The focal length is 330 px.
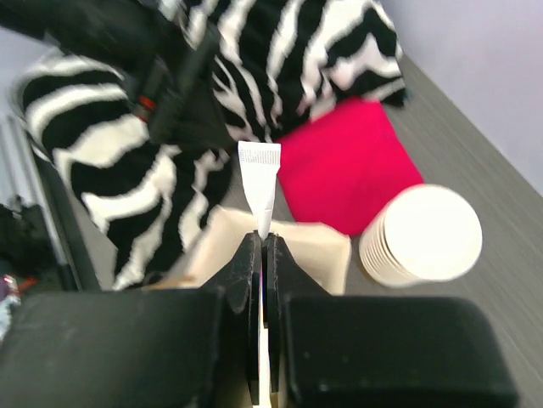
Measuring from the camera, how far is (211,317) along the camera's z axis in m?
0.038

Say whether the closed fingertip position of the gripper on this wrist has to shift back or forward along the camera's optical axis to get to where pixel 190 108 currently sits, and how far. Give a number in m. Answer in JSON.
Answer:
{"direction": "forward", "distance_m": 0.125}

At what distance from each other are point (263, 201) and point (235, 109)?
38.7cm

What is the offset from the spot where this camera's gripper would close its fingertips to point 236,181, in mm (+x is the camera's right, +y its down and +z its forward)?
(-61, -57, 434)

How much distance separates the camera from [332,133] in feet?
1.897

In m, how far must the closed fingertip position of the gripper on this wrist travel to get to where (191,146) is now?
0.182

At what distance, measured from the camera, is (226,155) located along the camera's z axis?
55.8 cm

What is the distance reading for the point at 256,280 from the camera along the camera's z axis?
9.2 cm

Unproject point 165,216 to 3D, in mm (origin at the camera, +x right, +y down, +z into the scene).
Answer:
(-159, 19, 494)

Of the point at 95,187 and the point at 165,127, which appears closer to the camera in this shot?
the point at 165,127

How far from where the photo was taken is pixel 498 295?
1.622ft

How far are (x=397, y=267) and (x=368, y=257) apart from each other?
0.271 feet

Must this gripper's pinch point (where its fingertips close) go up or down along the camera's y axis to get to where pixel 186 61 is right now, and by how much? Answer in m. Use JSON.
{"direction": "up", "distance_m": 0.122}

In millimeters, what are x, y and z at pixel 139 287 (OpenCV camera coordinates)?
(-207, 130, 513)

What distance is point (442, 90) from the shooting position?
62.7 cm

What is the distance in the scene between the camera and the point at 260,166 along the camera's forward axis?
0.121m

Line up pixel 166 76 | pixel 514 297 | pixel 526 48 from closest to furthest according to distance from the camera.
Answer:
1. pixel 166 76
2. pixel 526 48
3. pixel 514 297

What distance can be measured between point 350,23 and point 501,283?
466 millimetres

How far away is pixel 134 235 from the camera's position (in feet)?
1.573

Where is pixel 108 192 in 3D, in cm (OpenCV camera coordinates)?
(-23.1, -1.6, 46.4)

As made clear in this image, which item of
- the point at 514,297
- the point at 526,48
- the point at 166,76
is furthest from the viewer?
the point at 514,297

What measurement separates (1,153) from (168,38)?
57.8cm

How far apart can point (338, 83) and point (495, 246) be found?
363mm

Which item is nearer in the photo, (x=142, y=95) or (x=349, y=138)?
(x=142, y=95)

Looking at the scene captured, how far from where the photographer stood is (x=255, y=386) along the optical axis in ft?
0.258

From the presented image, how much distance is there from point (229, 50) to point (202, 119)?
0.240 m

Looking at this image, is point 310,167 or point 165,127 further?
point 310,167
